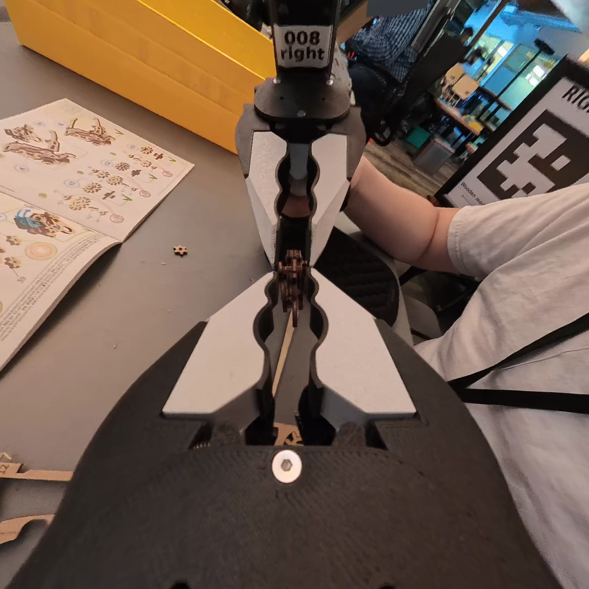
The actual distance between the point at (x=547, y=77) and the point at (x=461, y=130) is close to 467.3 centimeters.
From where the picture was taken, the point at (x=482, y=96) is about 418.6 centimeters away.
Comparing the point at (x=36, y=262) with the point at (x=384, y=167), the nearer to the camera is the point at (x=36, y=262).
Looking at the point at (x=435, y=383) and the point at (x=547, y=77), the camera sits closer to the point at (x=435, y=383).
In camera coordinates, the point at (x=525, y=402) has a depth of 23.1 centimeters.
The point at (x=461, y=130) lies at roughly 396.4 centimeters from the camera.
